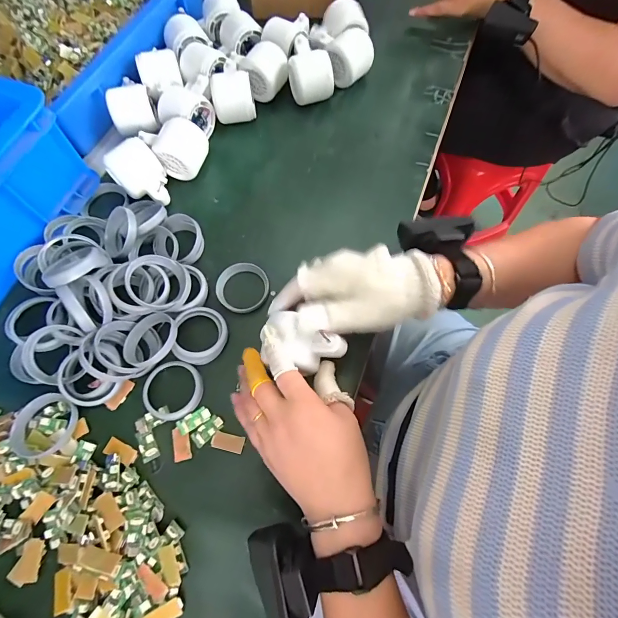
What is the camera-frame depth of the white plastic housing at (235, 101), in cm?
46.7
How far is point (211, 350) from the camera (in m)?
0.359
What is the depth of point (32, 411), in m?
0.325
